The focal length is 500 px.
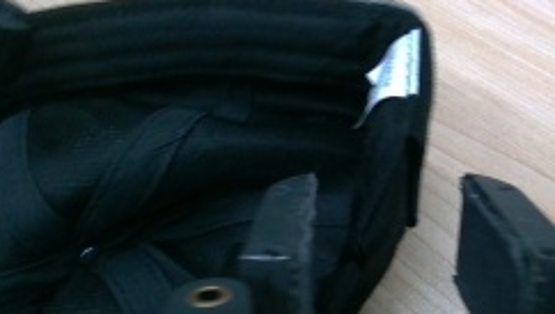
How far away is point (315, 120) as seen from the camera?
0.568 ft

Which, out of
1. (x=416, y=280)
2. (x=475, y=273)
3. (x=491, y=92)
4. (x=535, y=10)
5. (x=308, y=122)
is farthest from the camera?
(x=535, y=10)

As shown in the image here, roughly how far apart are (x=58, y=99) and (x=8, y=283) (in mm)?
72

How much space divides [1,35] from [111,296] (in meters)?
0.103

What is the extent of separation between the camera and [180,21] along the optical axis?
0.181m

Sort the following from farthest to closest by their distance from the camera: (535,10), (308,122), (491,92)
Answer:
(535,10) > (491,92) > (308,122)

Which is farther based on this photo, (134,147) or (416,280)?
(134,147)

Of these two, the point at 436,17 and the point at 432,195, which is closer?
the point at 432,195

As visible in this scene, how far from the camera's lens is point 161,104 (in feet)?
0.622

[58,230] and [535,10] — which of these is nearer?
[58,230]

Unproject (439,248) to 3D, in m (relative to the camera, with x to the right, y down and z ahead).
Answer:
(0.053, 0.030, 0.157)

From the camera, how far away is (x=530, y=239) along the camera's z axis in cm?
7.2

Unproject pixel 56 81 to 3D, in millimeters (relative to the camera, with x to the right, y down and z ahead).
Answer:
(-81, -28, 200)

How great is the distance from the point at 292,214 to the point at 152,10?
0.125 m

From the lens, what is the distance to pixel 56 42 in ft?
0.643

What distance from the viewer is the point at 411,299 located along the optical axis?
14.9 cm

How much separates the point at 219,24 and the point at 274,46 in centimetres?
2.1

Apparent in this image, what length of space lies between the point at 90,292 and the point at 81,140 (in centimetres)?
5.6

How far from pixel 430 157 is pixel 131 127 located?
0.352 ft

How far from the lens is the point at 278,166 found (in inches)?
6.69

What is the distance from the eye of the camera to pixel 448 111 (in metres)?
0.195

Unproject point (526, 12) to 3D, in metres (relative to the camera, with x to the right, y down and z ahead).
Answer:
(0.117, -0.068, 0.224)

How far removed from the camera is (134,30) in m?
0.188
